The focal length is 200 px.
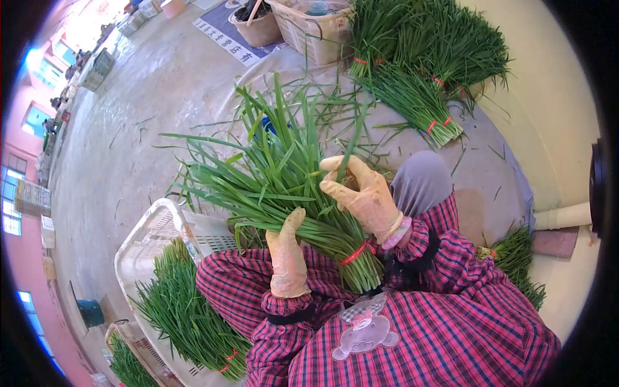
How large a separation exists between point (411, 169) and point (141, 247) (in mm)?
858

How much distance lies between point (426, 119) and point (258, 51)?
40.80 inches

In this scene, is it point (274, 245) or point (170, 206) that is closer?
point (274, 245)

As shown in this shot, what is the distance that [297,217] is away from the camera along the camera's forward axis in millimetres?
299

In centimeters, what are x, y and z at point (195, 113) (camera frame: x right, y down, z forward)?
(-60.7, -42.5, 94.5)

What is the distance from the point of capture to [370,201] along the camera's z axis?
10.21 inches

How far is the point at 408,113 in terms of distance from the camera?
0.745 metres

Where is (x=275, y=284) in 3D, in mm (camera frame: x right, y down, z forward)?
(-41, 144, 274)

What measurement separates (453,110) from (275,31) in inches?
42.71

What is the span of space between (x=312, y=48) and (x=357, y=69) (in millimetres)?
239

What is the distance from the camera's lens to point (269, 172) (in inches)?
11.36

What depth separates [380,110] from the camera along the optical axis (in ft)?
2.566

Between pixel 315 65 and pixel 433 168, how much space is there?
0.881 metres

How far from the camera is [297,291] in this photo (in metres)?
0.276

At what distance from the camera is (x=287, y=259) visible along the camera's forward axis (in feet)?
0.898

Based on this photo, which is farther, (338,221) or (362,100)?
(362,100)

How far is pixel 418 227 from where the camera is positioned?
255 mm

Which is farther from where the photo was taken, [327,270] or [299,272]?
[327,270]

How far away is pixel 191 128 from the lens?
928 mm

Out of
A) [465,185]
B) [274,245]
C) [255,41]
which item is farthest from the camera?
[255,41]

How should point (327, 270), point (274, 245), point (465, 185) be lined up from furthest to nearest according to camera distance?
point (465, 185) → point (327, 270) → point (274, 245)

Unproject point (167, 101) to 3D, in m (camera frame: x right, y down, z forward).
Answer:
(-0.902, -0.585, 1.002)

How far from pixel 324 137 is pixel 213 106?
637mm
